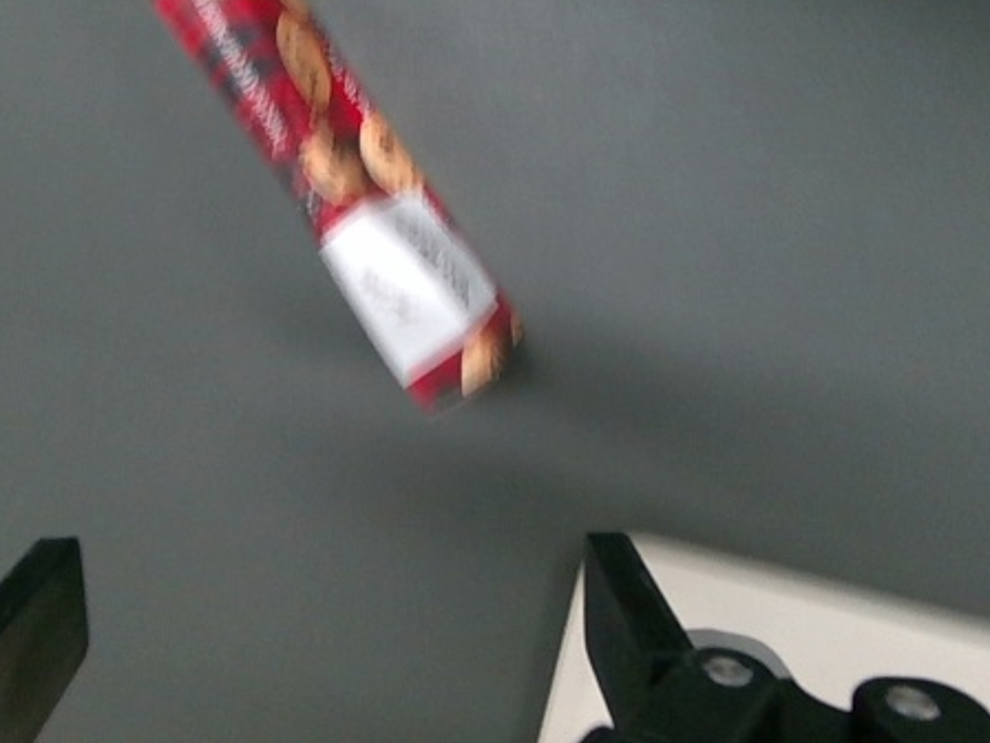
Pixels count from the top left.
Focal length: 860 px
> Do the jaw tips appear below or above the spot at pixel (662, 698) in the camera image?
Above.
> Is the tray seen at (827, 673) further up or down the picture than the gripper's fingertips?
Down.
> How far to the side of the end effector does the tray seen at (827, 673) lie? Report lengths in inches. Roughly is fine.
Right 9in.
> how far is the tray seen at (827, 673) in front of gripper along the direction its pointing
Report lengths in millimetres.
Around 229mm.
